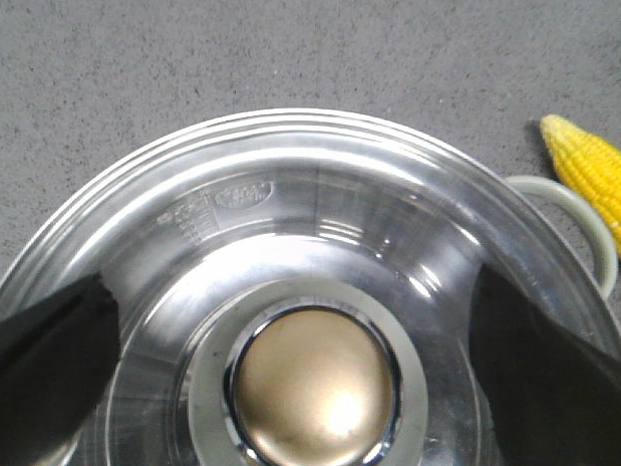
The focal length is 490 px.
Answer this for the image: pixel x=496, y=305 closer to the camera than pixel x=583, y=319? Return JSON.
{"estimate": true}
i need the depth for pixel x=541, y=121
(in meters) Return JSON.
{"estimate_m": 0.370}
Distance from camera to pixel x=250, y=223: does it exceed 0.2 m? Return JSON.
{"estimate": true}
